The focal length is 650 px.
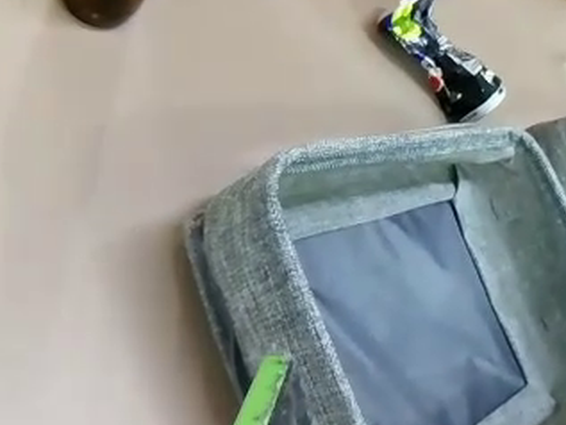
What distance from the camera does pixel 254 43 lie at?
1.530 ft

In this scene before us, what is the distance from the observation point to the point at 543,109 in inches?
27.88

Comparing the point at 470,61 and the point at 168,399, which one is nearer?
the point at 168,399

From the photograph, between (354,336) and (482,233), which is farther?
(482,233)

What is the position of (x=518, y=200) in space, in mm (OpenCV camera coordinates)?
(190, -9, 501)

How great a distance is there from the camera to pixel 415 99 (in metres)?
0.557

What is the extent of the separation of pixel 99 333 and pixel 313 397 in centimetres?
11.4

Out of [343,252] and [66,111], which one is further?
[343,252]

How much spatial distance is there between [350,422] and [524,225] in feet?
0.966

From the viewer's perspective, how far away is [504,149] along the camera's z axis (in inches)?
18.99

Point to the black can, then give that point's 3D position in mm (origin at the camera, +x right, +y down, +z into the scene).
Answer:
(443, 65), at (139, -129, 545)

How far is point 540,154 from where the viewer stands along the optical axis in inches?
18.82

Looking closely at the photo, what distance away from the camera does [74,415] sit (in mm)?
295

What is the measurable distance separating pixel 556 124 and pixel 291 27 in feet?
0.808

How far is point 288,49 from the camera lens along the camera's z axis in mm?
485

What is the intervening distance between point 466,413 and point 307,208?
0.187m

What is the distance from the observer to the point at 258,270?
305 millimetres

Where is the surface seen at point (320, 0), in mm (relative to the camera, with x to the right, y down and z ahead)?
(29, -181, 535)
